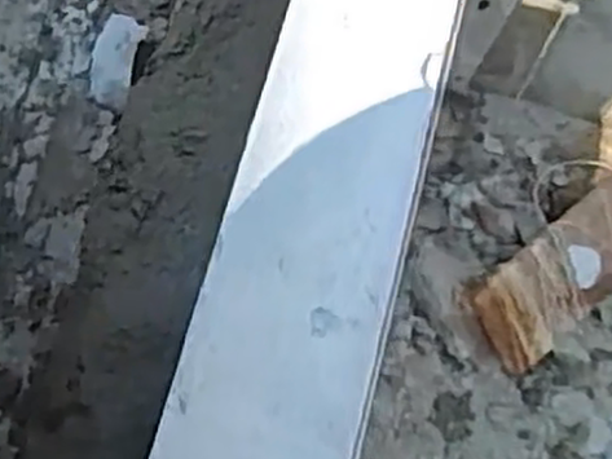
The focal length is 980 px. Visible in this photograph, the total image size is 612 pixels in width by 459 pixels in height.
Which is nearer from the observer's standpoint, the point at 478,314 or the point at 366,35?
the point at 366,35

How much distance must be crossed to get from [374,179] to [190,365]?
11.4 centimetres

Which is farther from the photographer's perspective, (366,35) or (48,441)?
(48,441)

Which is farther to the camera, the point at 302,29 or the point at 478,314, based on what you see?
the point at 478,314

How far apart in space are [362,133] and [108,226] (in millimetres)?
186

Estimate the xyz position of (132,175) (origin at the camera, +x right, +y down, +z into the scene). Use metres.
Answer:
(-0.101, -0.032, 0.561)

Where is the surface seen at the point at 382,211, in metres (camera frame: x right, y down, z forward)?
(0.031, -0.008, 0.423)

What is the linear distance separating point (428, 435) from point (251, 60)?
12.92 inches

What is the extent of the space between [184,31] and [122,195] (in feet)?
0.394

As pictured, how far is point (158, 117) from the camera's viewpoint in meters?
0.573

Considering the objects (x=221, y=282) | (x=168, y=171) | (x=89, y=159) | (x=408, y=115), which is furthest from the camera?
(x=89, y=159)

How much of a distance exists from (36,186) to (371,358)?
44.7cm

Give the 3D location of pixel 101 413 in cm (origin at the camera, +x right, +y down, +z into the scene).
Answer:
(-10.7, 9.6, 50.5)

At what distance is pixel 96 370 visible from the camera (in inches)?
20.28

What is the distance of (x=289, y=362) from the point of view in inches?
15.52

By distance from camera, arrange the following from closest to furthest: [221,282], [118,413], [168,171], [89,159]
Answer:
[221,282] → [118,413] → [168,171] → [89,159]

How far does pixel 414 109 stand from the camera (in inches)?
17.41

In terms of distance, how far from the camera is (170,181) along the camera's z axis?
0.557 meters

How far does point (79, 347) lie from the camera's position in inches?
20.57

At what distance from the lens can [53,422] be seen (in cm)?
50.9

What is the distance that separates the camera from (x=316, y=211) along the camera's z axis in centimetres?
41.9

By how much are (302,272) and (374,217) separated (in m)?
0.040

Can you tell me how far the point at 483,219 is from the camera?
805 millimetres
